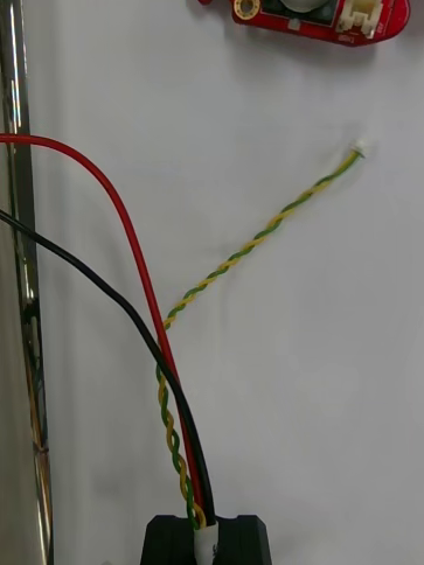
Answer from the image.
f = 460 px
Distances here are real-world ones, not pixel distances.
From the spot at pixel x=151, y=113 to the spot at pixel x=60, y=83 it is 1 inch.
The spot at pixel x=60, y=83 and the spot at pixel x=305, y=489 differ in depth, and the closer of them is the spot at pixel x=60, y=83.
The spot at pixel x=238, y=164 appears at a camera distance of 5 inches.
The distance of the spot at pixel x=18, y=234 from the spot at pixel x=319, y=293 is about 3 inches.
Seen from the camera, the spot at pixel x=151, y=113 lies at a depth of 5 inches.
